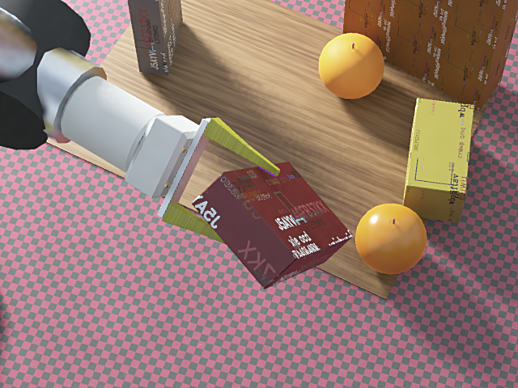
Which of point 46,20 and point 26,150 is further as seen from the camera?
point 26,150

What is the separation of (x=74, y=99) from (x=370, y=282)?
487 millimetres

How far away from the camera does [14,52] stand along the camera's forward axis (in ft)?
3.324

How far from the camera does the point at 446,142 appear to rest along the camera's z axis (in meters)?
1.405

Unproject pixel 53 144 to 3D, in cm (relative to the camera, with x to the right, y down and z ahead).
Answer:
(-24.8, -6.0, 149.3)

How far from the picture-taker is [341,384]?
1.335 meters

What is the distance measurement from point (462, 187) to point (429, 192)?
0.037 metres

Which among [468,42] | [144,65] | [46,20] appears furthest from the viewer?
[144,65]

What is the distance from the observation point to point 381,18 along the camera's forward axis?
148.7cm

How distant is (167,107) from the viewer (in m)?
1.518

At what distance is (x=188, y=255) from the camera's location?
1416mm

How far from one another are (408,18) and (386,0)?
0.033 m

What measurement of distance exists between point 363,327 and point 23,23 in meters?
0.535

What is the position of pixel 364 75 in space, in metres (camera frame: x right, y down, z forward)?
(0.125, -0.141, 1.465)

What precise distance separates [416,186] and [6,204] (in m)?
0.480

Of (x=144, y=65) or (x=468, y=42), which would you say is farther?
(x=144, y=65)

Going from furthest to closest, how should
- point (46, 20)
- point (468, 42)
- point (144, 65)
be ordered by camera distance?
point (144, 65) → point (468, 42) → point (46, 20)

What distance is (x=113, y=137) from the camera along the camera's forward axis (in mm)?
1028

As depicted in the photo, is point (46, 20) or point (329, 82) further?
point (329, 82)

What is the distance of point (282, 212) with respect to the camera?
3.214 ft

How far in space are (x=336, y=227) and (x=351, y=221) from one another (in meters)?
0.378

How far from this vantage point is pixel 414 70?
5.004 feet

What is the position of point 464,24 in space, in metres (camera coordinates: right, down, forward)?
(0.232, -0.192, 1.397)
